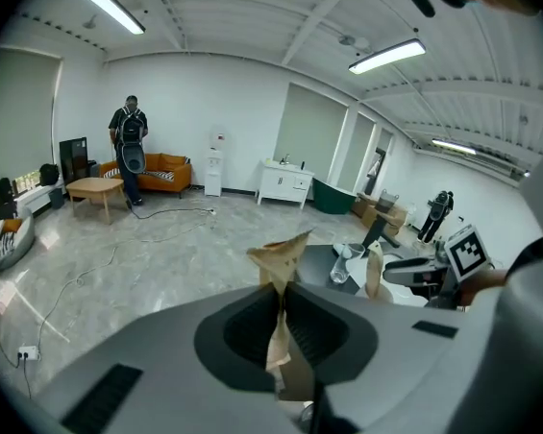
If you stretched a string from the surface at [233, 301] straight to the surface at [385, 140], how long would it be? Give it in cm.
Estimated: 502.1 cm.

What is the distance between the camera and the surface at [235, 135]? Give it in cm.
It's 251.7 cm away.

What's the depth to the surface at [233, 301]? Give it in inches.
3.2 in or so.

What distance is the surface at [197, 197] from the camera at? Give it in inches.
Estimated at 97.1 in.

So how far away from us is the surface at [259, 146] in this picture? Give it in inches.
106.3 in from the camera.

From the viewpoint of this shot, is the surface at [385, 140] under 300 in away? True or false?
true

